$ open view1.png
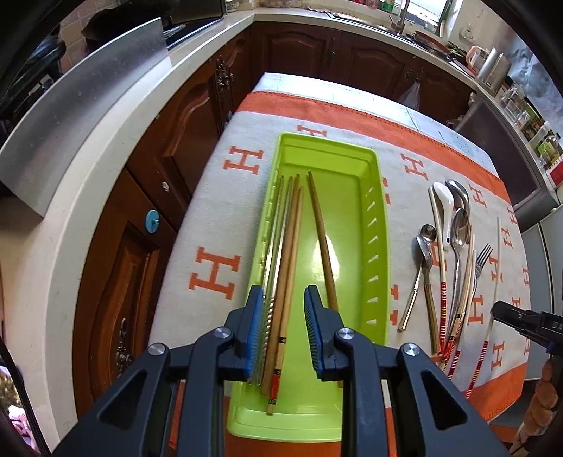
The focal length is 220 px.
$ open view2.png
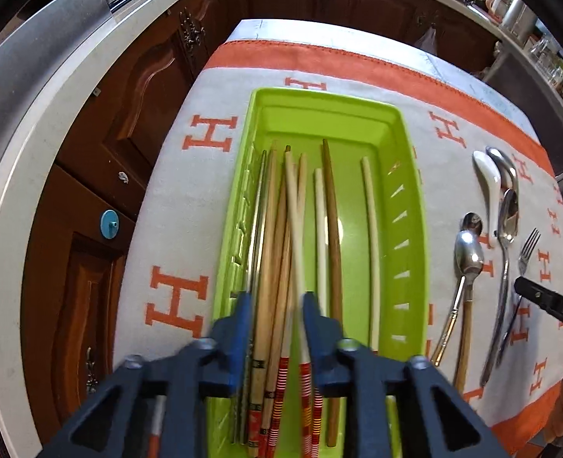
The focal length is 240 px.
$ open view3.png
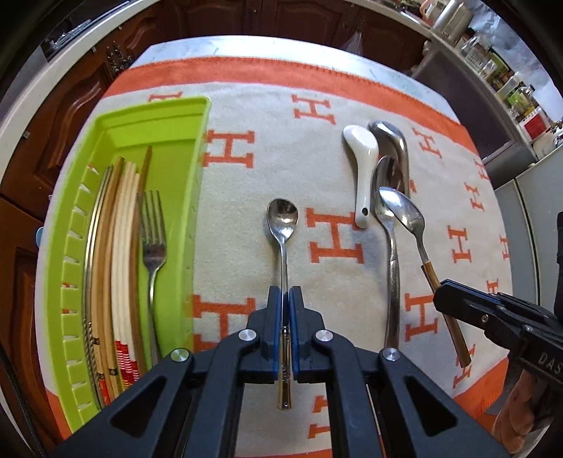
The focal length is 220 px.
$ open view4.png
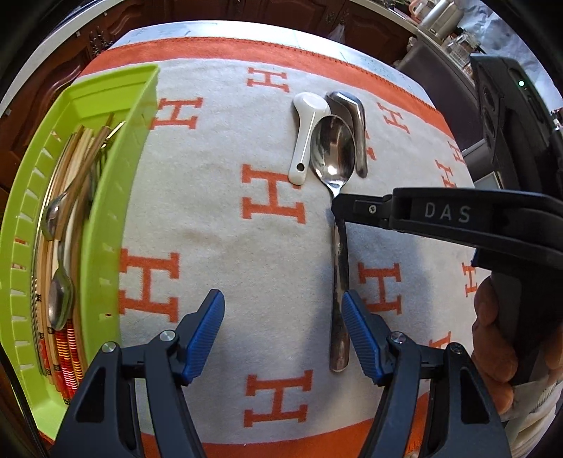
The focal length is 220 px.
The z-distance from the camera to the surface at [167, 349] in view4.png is 0.066 metres.
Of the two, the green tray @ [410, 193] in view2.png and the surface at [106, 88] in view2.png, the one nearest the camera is the green tray @ [410, 193] in view2.png.
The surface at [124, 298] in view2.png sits 0.152 metres from the camera.
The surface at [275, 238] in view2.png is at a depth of 0.164 metres.
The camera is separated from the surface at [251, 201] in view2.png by 0.166 metres.
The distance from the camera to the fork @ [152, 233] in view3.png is 0.144 metres.
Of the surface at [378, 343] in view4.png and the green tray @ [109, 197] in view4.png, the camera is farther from the green tray @ [109, 197] in view4.png.
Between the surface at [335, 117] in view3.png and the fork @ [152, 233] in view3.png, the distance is 0.217 metres.
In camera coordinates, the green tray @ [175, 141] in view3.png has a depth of 0.169 metres.
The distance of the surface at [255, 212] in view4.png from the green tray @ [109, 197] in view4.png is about 0.099 metres.
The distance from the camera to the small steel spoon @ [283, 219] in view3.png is 0.158 metres.
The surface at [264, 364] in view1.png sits 0.170 metres from the camera.
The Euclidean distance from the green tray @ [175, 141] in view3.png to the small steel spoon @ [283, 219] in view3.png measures 0.124 metres.
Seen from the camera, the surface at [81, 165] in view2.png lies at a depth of 0.181 metres.
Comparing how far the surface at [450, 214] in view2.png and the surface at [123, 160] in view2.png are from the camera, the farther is the surface at [123, 160] in view2.png.
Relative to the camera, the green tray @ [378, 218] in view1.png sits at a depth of 0.202 metres.
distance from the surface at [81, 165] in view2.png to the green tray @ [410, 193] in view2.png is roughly 0.302 metres
